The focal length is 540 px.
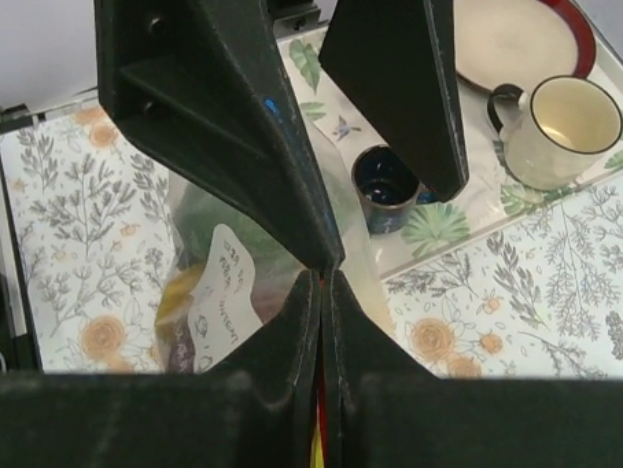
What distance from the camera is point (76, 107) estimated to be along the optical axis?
1.979 ft

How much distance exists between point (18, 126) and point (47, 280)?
198 millimetres

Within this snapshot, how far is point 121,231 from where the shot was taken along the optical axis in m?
0.542

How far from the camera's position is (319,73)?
615 millimetres

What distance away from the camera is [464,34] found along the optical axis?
0.629 m

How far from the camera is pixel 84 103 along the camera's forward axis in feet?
1.983

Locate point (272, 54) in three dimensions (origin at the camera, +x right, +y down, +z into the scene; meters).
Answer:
(-0.009, -0.042, 0.124)

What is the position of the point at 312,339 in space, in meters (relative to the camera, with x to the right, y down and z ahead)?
(0.000, 0.018, 0.095)

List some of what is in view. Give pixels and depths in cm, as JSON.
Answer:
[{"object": "leaf-patterned tray", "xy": [445, 227], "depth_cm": 54.1}, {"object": "upright cream cup", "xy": [561, 129], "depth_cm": 53.2}, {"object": "red-rimmed plate", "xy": [523, 29], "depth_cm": 63.8}, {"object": "small dark-blue bowl", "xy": [386, 177], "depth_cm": 50.0}]

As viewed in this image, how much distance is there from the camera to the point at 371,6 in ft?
0.554

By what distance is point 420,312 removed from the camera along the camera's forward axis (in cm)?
51.3

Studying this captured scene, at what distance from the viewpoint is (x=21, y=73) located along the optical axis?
60.4 cm

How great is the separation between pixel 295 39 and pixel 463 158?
0.504 m

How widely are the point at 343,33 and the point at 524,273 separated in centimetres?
41.4

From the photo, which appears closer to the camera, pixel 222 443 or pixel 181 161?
pixel 222 443

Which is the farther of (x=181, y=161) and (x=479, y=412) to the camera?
(x=181, y=161)

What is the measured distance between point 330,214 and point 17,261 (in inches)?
19.13

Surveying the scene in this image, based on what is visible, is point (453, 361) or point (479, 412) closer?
point (479, 412)
